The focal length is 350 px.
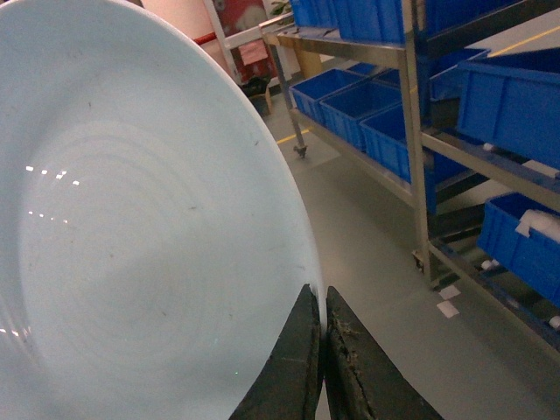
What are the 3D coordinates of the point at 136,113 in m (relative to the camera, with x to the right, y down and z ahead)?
(-0.050, -0.035, 0.118)

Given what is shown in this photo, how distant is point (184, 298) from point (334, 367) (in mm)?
64

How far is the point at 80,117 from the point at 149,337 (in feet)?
0.28

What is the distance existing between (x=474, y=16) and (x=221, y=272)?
1204 mm

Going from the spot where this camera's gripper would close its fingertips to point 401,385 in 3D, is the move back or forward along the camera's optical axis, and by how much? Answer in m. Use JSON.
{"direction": "back", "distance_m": 0.035}

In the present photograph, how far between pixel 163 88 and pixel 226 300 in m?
0.07

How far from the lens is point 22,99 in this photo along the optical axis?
13.0 centimetres

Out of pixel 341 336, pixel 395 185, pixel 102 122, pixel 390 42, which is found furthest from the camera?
pixel 395 185

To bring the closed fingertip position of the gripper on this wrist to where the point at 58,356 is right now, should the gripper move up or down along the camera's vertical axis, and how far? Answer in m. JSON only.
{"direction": "down", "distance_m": 0.036}

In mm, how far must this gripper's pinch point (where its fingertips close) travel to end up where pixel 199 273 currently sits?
43

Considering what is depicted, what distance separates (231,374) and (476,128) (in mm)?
929

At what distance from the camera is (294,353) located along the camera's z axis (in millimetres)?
71

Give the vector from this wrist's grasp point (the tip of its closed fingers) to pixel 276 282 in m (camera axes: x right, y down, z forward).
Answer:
(-0.012, -0.004, 0.001)

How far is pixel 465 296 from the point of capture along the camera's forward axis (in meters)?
1.31

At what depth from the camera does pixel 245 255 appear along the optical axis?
0.11m

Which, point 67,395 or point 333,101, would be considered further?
point 333,101

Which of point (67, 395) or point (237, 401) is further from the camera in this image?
point (67, 395)

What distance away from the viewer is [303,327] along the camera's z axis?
7.9cm

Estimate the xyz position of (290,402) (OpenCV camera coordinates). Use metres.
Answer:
(0.001, 0.032, 0.061)

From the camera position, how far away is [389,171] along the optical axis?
1.43 metres

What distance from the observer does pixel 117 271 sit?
133mm

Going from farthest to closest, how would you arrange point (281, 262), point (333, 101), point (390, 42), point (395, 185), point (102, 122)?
point (333, 101) → point (395, 185) → point (390, 42) → point (102, 122) → point (281, 262)

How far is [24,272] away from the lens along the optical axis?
150mm

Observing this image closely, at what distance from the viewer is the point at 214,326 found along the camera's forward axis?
0.12m

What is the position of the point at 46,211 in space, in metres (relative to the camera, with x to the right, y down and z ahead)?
(-0.098, -0.003, 0.143)

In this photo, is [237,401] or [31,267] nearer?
[237,401]

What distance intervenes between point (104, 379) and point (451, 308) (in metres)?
1.36
